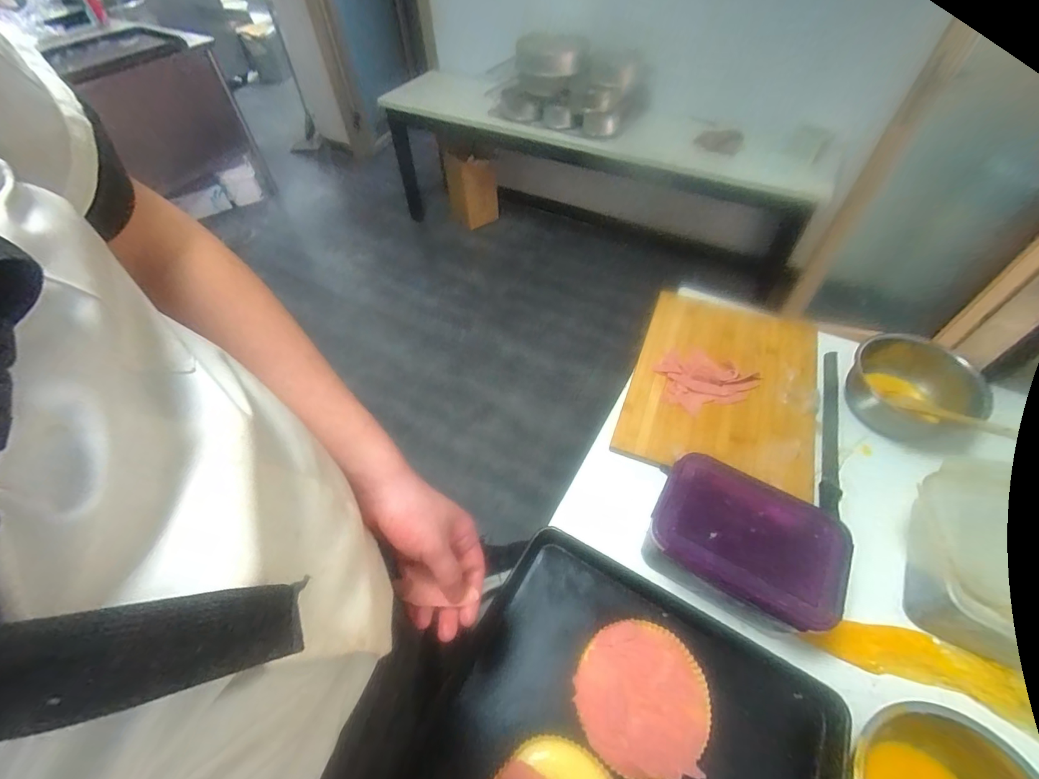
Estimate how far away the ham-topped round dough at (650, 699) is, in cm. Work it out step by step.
Edges: (639, 619), (639, 778)
True size ≈ 18.3 cm
Size in the image = 778 - 619 = 159 px
Focal length ≈ 440 px
Depth = focal length × true size / size in the image = 440 × 18.3 / 159 = 50.6 cm
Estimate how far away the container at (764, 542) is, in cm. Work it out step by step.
Edges: (654, 507), (846, 596)
True size ≈ 27.2 cm
Size in the image = √((846 - 654)² + (596 - 507)²) = 212 px
Depth = focal length × true size / size in the image = 440 × 27.2 / 212 = 56.5 cm
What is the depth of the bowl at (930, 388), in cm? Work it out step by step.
Edges: (850, 366), (989, 418)
True size ≈ 23.9 cm
Size in the image = √((989 - 850)² + (418 - 366)²) = 148 px
Depth = focal length × true size / size in the image = 440 × 23.9 / 148 = 71.1 cm
